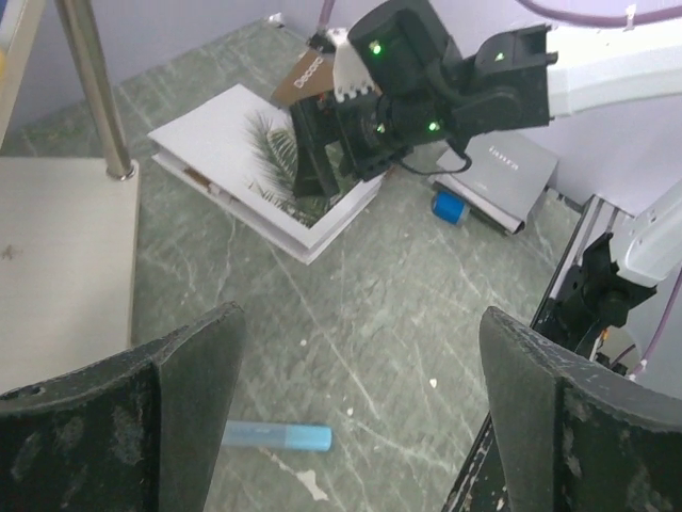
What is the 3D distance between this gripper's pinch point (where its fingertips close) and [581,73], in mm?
307

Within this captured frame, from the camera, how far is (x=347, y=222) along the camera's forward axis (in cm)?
64.5

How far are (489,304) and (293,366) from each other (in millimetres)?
279

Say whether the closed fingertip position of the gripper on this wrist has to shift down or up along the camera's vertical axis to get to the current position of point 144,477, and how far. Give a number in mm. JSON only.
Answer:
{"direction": "down", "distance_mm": 23}

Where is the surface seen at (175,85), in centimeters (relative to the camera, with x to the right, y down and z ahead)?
(-26.1, -27.0, 75.2)

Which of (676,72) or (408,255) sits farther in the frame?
(408,255)

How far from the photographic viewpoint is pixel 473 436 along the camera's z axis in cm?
50.8

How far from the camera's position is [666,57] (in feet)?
1.037

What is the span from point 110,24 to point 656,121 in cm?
80.6

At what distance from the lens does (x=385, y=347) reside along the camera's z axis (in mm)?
555

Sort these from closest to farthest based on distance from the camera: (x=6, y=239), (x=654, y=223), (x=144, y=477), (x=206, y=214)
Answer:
(x=144, y=477) → (x=654, y=223) → (x=6, y=239) → (x=206, y=214)

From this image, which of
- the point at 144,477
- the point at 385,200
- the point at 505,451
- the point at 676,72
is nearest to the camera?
the point at 144,477

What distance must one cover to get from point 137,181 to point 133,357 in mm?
499

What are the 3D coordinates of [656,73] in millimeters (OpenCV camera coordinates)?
(238, -138, 325)

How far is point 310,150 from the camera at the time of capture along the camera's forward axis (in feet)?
1.553

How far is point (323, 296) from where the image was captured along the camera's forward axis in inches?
22.86

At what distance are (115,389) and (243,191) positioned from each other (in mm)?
536

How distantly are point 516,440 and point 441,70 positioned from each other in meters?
0.335

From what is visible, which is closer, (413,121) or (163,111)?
(413,121)

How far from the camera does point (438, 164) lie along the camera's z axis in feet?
2.215

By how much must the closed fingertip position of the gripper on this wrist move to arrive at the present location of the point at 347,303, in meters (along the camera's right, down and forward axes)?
(0.003, 0.041, 0.430)

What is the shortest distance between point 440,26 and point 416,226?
33.0 cm

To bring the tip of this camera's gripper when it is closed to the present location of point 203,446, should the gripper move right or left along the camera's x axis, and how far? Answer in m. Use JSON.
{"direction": "left", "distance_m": 0.041}

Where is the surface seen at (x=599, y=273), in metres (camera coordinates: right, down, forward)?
(0.300, 0.020, 0.508)

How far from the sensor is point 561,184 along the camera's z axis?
815mm

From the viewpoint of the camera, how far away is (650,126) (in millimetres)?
661

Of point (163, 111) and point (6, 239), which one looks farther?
point (163, 111)
